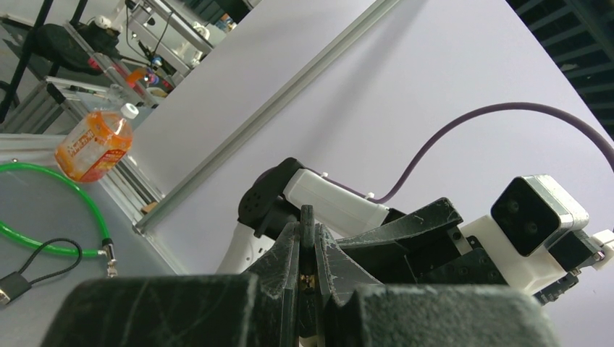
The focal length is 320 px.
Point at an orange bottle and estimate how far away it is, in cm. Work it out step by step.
Pixel: (96, 144)
Endpoints: (66, 175), (134, 106)
Size in the image = sqrt((134 - 66)**2 + (175 - 106)**2) = 97 px
Physical size ~ 20.3 cm
Distance = focal length * physical size / size in the image = 320 * 20.3 / 97 = 67.0 cm
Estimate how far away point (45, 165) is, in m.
0.64
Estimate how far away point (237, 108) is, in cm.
83.9
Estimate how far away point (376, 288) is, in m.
0.03
